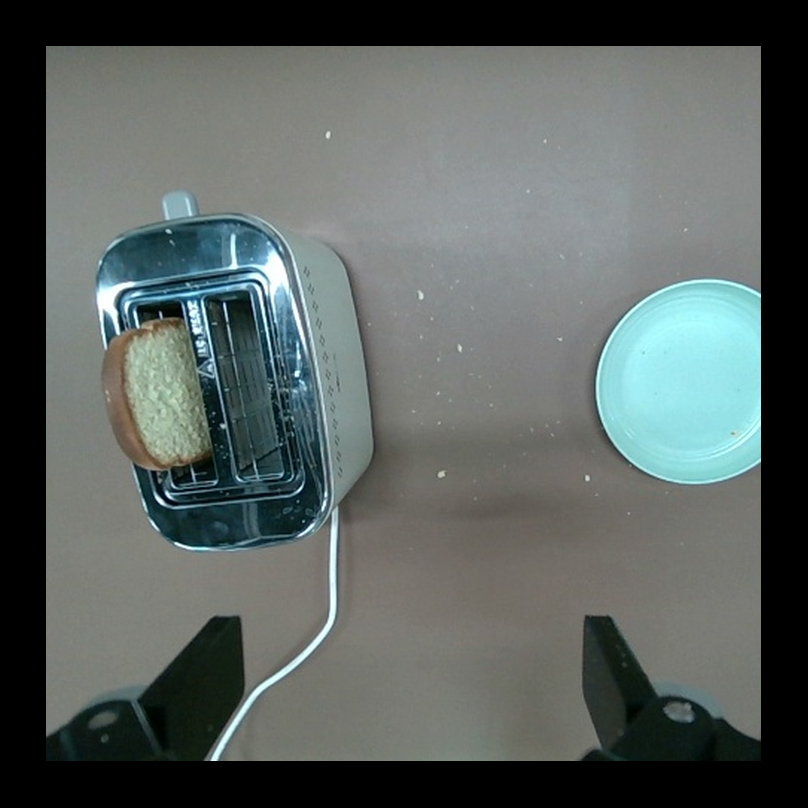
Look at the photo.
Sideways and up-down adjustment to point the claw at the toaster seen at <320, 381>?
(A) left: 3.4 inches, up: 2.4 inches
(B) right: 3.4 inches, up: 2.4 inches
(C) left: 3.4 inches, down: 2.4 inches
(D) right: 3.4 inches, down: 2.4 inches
A
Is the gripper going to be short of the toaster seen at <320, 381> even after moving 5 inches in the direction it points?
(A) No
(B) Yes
B
